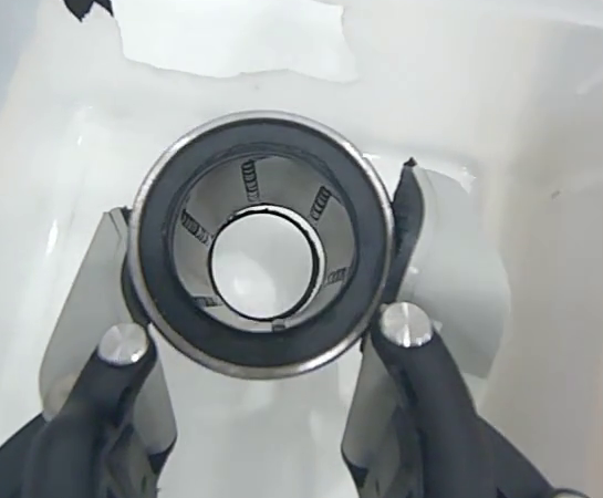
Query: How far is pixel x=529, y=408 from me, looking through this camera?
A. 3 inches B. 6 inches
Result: B
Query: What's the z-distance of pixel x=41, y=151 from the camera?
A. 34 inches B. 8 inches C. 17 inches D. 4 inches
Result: B
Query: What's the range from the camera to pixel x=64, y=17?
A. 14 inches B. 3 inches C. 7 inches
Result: C
